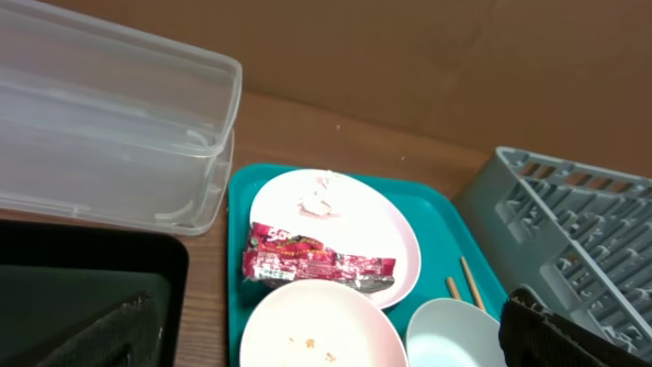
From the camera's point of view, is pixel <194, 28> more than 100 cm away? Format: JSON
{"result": false}

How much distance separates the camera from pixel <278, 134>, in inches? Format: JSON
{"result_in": 20.1}

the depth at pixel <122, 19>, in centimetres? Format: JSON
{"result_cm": 49.5}

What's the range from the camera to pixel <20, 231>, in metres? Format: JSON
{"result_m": 0.250}

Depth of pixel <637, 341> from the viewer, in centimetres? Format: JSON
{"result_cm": 29.8}

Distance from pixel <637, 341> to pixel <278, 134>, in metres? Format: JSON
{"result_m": 0.446}

